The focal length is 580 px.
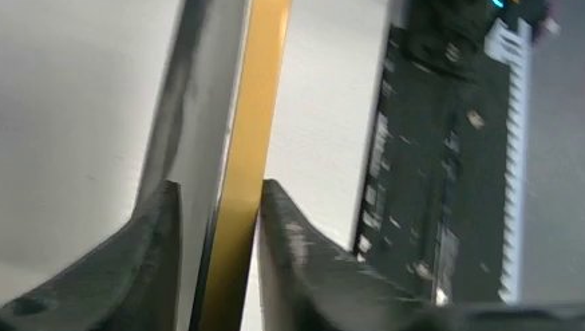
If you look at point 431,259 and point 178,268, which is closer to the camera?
point 178,268

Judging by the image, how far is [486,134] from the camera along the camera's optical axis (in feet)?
1.51

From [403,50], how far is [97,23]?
229 millimetres

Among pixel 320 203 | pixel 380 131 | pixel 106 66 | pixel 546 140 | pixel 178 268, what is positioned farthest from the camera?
pixel 546 140

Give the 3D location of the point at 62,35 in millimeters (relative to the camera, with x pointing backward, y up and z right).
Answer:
(-340, 80, -143)

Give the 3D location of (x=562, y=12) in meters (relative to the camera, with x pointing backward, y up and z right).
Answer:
(-0.536, 0.138, 0.240)

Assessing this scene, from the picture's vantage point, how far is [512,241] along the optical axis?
0.45 metres

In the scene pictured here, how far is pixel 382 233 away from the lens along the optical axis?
1.324 feet

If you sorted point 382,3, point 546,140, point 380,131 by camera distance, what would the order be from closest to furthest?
1. point 380,131
2. point 382,3
3. point 546,140

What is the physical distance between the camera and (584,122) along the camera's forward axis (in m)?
0.51

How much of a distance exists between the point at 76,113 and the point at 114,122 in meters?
0.02

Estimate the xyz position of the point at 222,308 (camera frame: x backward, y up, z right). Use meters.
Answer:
(-0.115, -0.028, -0.014)

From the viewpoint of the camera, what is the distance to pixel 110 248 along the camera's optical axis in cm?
9.5

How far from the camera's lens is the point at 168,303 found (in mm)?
116

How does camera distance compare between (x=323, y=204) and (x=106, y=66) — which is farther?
(x=323, y=204)

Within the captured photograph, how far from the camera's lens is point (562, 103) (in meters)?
0.51

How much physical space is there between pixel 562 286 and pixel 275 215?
0.40 metres

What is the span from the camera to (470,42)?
18.38 inches

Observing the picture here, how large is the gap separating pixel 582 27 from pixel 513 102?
0.418 ft

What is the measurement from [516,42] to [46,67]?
37.9 cm

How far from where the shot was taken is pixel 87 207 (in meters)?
0.32

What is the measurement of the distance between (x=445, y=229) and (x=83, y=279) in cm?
36.8
